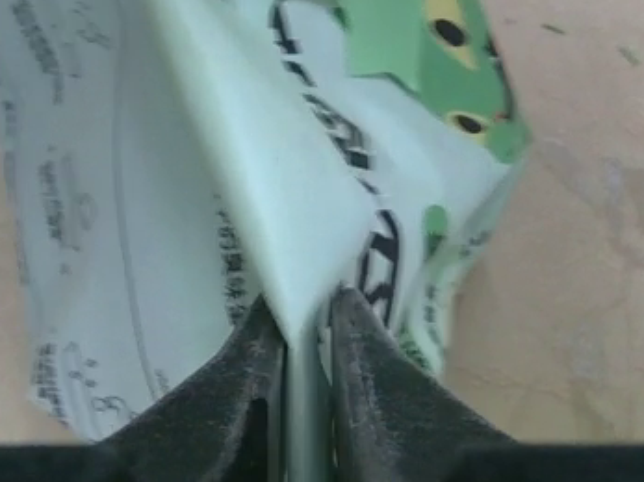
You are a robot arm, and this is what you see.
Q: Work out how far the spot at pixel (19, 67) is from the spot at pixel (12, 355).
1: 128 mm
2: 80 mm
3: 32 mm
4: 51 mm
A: 1
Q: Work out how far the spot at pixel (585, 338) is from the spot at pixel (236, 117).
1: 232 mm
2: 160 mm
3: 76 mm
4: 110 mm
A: 1
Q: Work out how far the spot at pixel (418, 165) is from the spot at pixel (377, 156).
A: 12 mm.
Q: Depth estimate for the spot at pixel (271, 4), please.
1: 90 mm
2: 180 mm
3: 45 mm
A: 2
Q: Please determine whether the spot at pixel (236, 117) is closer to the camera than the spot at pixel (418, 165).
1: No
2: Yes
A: 2
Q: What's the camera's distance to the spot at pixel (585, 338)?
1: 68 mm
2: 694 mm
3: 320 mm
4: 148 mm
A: 3
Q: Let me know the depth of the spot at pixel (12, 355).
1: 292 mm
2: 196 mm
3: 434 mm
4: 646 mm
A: 1
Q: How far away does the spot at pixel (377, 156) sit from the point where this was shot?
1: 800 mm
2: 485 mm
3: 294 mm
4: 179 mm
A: 4
